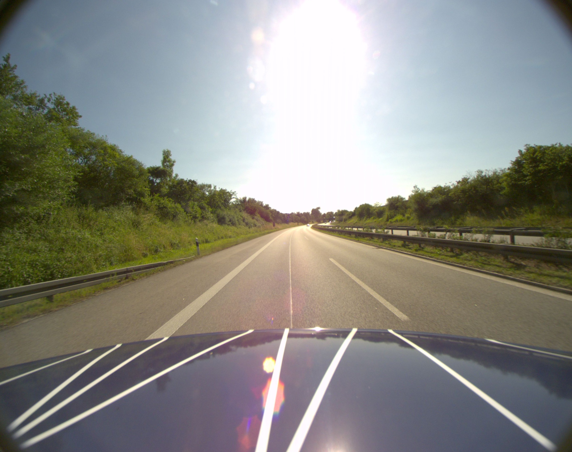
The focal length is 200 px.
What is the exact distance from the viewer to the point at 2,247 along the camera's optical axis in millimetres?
7181

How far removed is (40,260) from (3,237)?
179 centimetres

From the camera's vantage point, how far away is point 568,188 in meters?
19.8

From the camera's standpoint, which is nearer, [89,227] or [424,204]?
[89,227]

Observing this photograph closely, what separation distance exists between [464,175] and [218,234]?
35186 mm

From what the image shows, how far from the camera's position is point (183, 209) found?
77.7 ft

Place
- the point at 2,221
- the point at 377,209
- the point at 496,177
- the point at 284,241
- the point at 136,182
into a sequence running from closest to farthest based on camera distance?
the point at 2,221 < the point at 136,182 < the point at 284,241 < the point at 496,177 < the point at 377,209

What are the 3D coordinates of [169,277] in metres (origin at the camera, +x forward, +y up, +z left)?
(6.93, -1.68, 4.07)

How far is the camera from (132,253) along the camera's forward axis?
422 inches

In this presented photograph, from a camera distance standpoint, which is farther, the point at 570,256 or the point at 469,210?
the point at 469,210

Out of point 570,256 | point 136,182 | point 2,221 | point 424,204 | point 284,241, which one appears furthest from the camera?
point 424,204

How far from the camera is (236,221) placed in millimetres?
36651

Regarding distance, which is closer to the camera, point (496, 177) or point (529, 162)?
point (529, 162)

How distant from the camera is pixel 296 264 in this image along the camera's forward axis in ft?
28.2

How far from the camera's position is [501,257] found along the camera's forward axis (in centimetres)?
573

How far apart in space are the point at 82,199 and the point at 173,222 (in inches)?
287

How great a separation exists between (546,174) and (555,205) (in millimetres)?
3713

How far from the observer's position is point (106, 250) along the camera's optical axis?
398 inches

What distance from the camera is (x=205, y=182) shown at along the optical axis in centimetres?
3334

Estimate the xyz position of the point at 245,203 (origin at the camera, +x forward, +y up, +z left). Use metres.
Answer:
(66.36, 8.10, 13.78)

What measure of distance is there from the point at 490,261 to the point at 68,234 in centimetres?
1730

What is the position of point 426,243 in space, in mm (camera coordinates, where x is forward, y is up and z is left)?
(8896, -662, -6164)

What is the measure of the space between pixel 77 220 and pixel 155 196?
12775 mm
